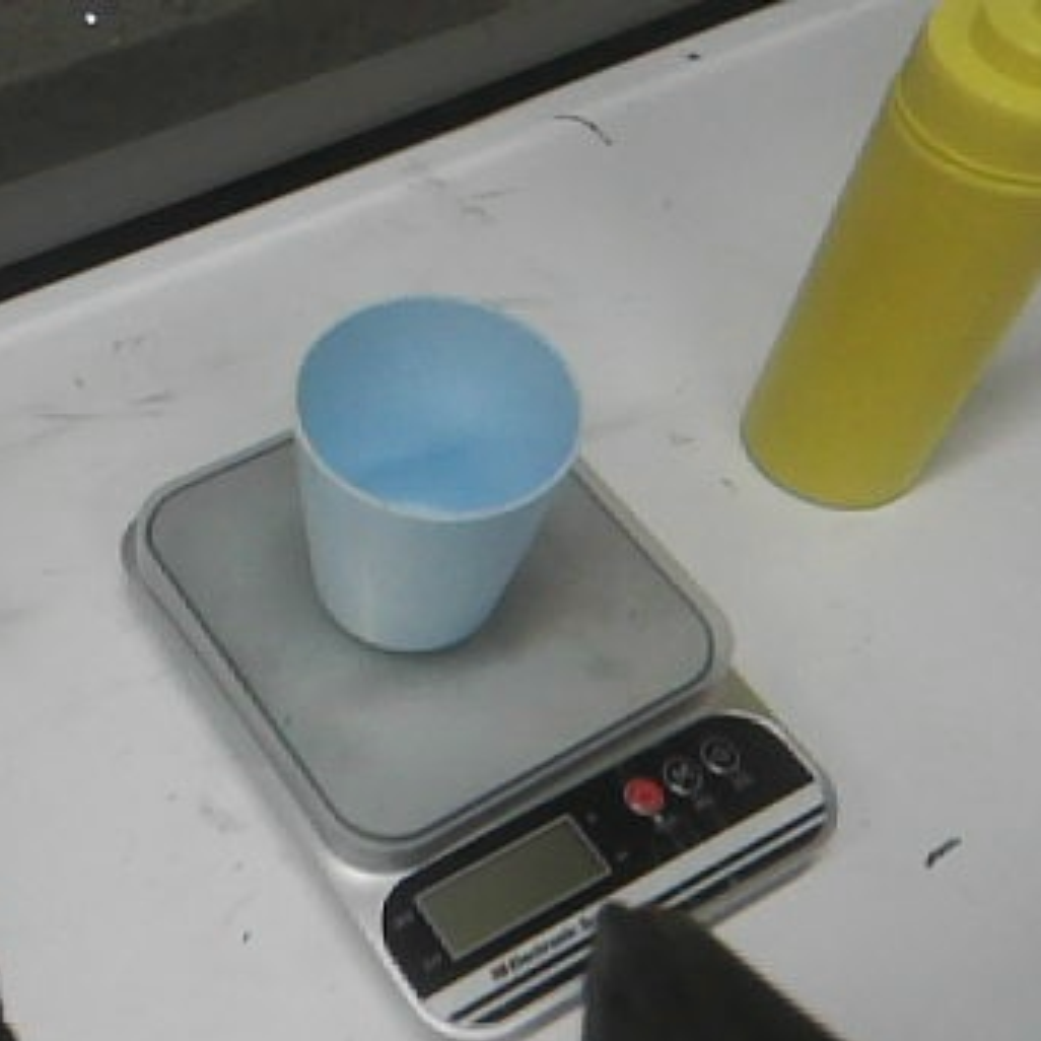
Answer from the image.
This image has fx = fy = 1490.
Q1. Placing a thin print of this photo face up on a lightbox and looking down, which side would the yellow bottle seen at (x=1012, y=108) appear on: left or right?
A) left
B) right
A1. B) right

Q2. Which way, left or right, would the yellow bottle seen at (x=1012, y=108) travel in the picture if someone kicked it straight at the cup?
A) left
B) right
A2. A) left

